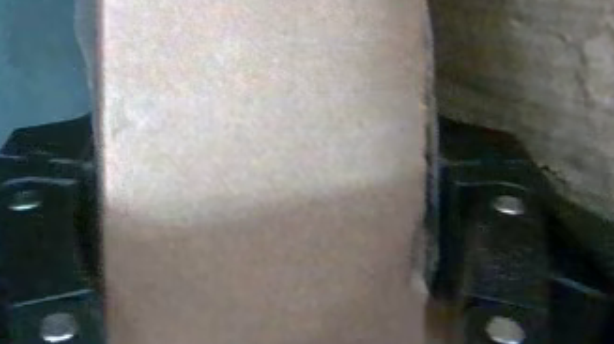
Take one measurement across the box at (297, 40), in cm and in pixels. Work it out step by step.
Actual span: about 4.9 cm
Endpoints: (101, 44), (431, 38)
Span in the image = sqrt((431 - 101)^2 + (44 - 38)^2) = 330 px
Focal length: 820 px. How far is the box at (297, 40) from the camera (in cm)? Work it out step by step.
Depth = focal length * actual span / span in the image = 820 * 4.9 / 330 = 12.2 cm
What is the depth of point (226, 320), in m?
0.122
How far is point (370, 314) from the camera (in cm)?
12.4
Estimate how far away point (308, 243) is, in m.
0.122
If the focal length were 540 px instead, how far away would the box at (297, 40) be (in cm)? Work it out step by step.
Depth = focal length * actual span / span in the image = 540 * 4.9 / 330 = 8.0 cm
